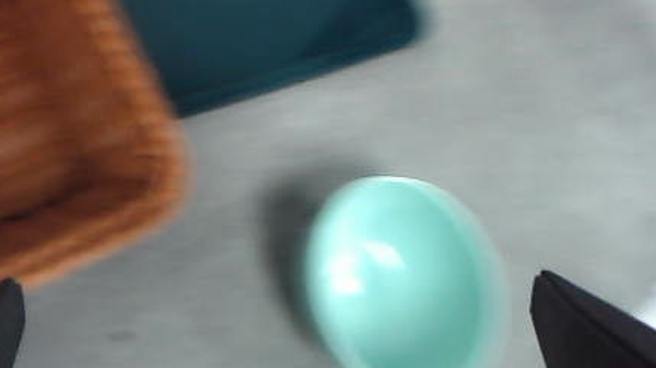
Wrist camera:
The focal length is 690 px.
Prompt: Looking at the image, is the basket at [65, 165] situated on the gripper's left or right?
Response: left

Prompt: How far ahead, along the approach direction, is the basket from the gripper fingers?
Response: around 22.3 cm

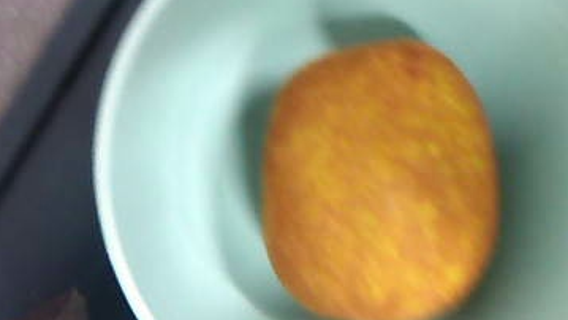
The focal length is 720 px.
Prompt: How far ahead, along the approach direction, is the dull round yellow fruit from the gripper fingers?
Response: around 4.8 cm

